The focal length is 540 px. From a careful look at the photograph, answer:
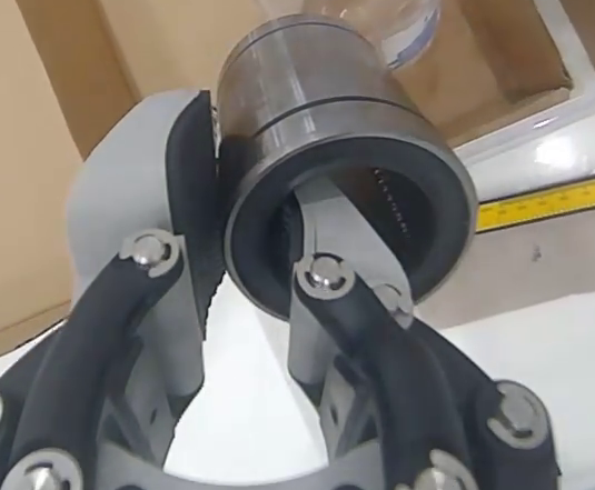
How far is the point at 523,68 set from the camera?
0.821 feet

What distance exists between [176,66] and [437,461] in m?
0.282

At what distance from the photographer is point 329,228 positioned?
0.110 m

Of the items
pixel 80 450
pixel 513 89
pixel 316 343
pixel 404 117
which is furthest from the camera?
pixel 513 89

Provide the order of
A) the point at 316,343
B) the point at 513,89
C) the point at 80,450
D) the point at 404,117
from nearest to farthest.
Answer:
the point at 80,450, the point at 316,343, the point at 404,117, the point at 513,89

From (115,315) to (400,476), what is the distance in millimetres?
47

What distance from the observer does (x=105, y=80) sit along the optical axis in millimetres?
293

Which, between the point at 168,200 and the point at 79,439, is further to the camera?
the point at 168,200

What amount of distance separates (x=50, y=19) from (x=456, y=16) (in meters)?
0.222

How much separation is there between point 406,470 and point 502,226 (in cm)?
23.5

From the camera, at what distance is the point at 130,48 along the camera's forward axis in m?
0.307

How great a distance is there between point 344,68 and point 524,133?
0.184m

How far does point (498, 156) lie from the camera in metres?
0.283

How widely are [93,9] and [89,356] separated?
0.958 feet

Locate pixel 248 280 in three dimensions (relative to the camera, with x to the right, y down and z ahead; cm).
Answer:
(-1.1, 0.8, 12.8)

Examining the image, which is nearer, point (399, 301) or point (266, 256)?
point (399, 301)

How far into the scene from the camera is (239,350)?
33.3cm

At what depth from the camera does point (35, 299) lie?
0.967 feet

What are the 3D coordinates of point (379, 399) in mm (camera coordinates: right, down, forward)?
(11, 21, 82)

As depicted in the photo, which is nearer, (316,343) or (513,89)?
(316,343)

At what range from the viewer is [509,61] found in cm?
26.5

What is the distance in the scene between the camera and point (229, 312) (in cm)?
33.0

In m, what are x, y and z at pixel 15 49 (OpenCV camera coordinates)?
(-0.152, -0.103, 0.258)
